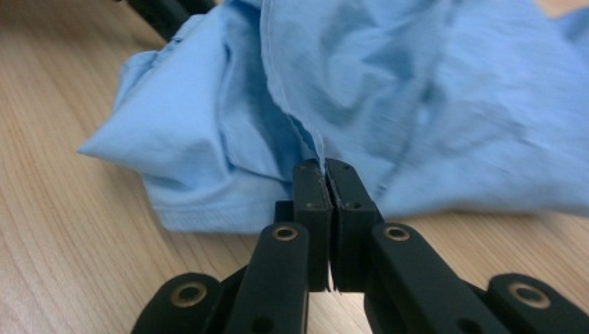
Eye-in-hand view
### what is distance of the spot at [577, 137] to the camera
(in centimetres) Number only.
9.7

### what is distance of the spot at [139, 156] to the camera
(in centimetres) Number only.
9.0

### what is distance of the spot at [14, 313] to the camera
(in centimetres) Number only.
11.6

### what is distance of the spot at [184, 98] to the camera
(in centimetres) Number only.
9.6

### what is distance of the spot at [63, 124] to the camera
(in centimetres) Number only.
15.7

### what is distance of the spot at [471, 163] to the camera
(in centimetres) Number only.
10.4

